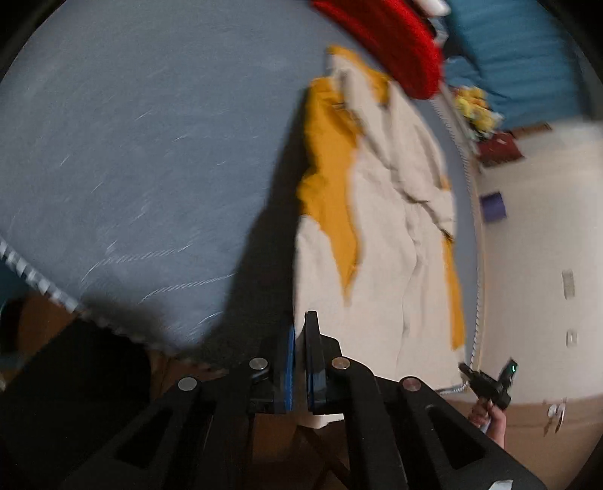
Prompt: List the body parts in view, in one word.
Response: Hand

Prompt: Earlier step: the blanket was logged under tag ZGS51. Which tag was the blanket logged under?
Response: The blanket was logged under tag ZGS51.

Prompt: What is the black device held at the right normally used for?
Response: gripping objects

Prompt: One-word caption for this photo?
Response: Bedding

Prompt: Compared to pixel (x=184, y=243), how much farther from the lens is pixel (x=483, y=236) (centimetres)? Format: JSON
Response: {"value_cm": 86.4}

